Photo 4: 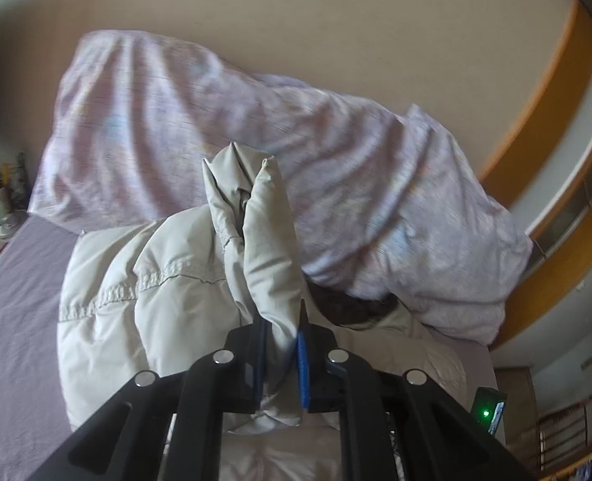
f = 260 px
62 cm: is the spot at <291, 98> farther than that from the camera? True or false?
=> false
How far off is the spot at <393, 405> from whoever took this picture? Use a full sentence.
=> The distance between the lens and the spot at <393, 405> is 6.2 cm.
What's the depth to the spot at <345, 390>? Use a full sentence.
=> The camera depth at the spot at <345, 390> is 6.3 cm.
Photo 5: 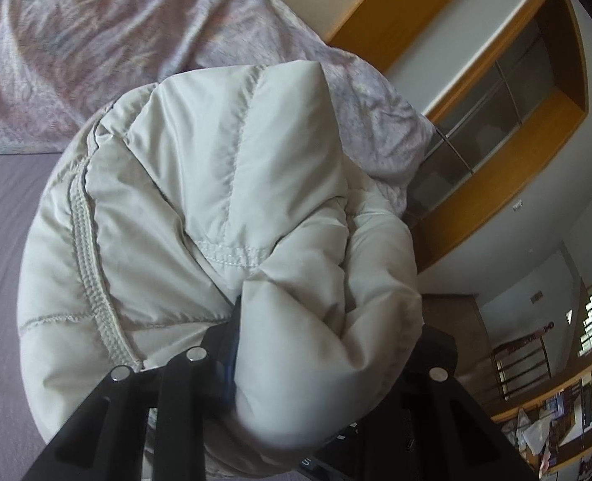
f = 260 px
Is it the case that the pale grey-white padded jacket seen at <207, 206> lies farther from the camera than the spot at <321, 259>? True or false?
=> true
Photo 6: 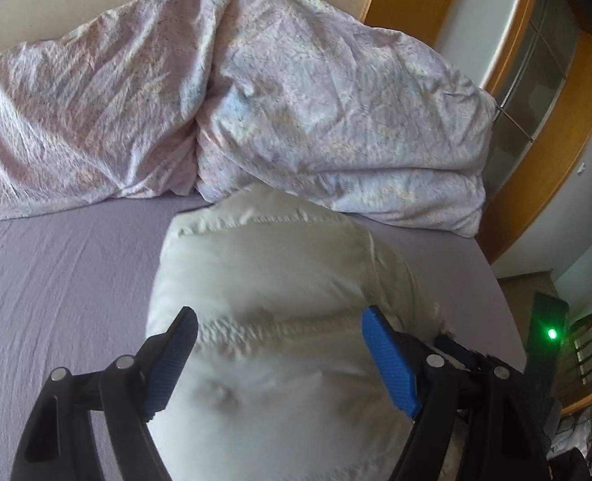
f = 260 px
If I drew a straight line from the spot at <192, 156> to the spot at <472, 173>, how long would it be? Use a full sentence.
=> The segment joining the spot at <192, 156> and the spot at <472, 173> has a length of 53.9 cm.
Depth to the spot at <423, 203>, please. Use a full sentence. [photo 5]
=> The spot at <423, 203> is at a depth of 148.6 cm.
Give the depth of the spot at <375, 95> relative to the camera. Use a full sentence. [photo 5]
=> Judging by eye, the spot at <375, 95> is 42.4 cm from the camera.
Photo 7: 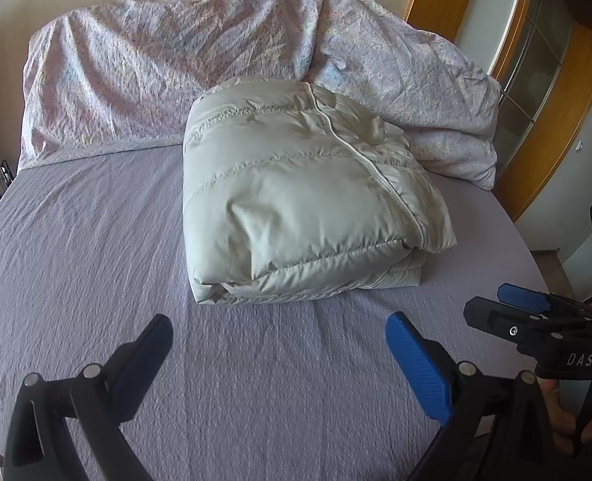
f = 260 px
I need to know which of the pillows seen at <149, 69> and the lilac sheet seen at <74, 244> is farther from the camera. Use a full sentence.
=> As for the pillows seen at <149, 69> and the lilac sheet seen at <74, 244>, the farther away is the pillows.
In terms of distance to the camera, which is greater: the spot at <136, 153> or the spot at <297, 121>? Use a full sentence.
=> Looking at the spot at <136, 153> and the spot at <297, 121>, the one further back is the spot at <136, 153>.
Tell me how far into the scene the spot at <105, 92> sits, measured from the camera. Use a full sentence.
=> The spot at <105, 92> lies at roughly 28.1 cm from the camera.
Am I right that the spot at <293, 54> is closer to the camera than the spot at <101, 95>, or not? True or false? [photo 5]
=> false
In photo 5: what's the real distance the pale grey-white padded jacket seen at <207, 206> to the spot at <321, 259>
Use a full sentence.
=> The pale grey-white padded jacket seen at <207, 206> and the spot at <321, 259> are 6.6 cm apart.
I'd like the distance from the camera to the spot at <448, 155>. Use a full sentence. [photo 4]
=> The spot at <448, 155> appears at a camera distance of 39.1 cm.
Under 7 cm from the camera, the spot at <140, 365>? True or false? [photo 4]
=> false
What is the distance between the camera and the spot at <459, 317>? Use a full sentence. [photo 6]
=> From where the picture was taken, the spot at <459, 317> is about 34.5 cm away.
